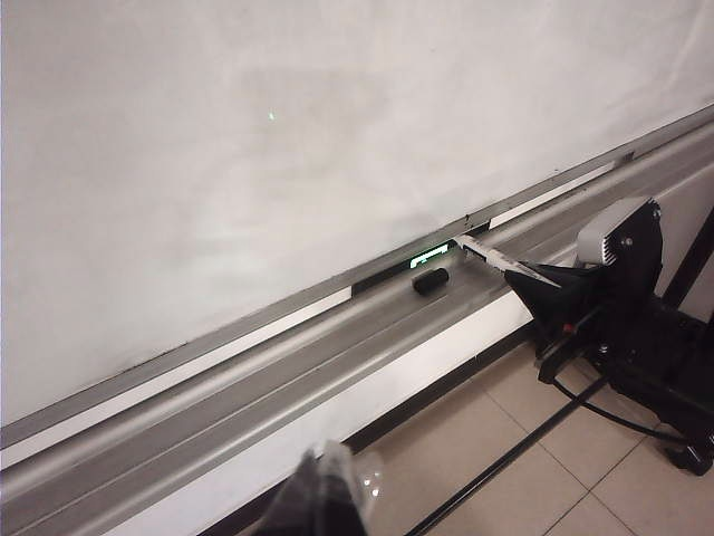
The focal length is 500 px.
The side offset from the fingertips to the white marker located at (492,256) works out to 124 millimeters to the right.
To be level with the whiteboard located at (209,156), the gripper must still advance 214 millimeters.
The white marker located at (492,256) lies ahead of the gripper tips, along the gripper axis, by 358 millimeters.
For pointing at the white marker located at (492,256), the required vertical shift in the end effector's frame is down.
